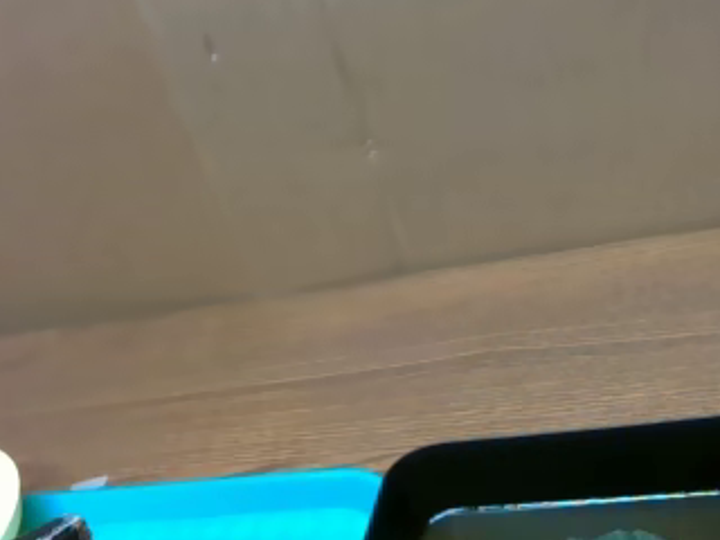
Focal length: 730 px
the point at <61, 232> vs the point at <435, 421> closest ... The point at <435, 421>.
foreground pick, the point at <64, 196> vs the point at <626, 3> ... The point at <626, 3>.
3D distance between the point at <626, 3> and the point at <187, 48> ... 35 cm.
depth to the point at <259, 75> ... 62 cm.
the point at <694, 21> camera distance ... 51 cm.
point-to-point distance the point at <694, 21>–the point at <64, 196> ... 57 cm.
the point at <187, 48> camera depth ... 62 cm.
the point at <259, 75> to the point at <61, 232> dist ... 27 cm.
